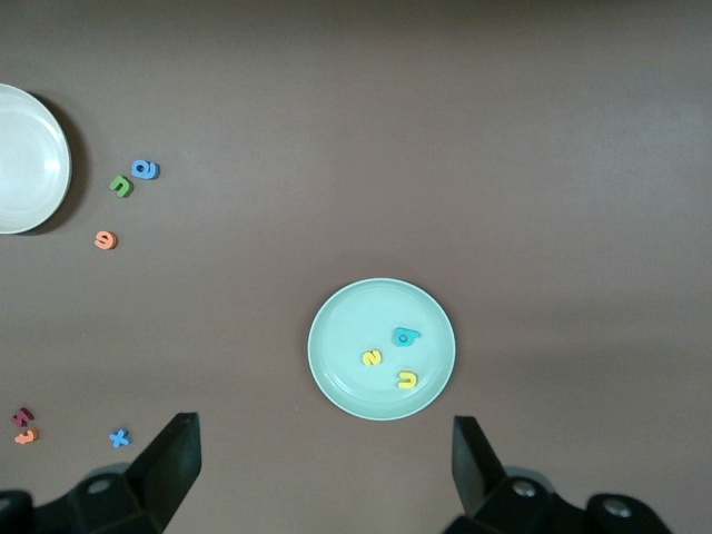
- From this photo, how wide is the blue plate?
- 0.198 meters
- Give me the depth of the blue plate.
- 0.600 meters
